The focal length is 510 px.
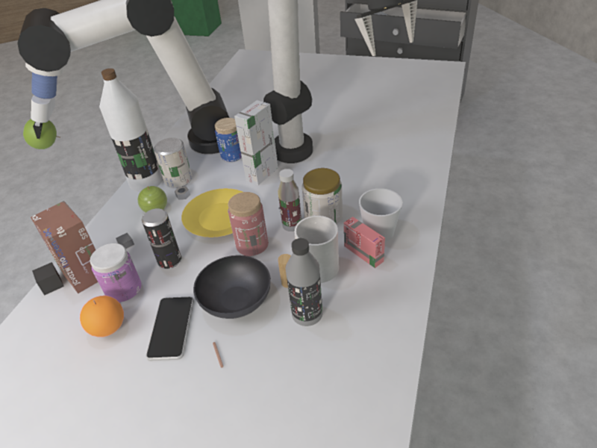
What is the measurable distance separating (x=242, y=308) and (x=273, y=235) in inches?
8.50

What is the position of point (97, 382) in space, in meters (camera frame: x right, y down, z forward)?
(-0.360, 0.284, 0.921)

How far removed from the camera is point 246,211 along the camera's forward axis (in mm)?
1039

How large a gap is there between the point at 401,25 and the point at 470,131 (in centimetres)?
62.2

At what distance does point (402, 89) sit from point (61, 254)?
1.11 metres

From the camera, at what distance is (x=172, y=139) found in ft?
4.26

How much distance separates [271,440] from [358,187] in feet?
2.16

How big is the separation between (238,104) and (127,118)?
504mm

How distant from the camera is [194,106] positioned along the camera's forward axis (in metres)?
1.36

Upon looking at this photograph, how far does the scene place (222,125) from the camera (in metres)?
1.34

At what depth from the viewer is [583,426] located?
1433 millimetres

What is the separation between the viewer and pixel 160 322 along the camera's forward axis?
39.33 inches

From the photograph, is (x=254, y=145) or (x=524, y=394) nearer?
(x=254, y=145)

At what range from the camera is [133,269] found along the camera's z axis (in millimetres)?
1037

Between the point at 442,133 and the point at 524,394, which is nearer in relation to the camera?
the point at 442,133

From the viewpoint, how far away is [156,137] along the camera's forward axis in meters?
2.73

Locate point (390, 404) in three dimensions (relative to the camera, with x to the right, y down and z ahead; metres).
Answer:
(0.152, 0.297, 0.848)

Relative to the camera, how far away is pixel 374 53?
96.3 centimetres

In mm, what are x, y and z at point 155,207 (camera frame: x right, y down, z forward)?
(-339, -40, 1221)

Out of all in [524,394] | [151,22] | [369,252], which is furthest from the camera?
[524,394]

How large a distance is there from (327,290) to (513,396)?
0.83 m

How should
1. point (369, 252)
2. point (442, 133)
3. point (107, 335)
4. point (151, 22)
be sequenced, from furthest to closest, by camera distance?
point (442, 133)
point (151, 22)
point (369, 252)
point (107, 335)
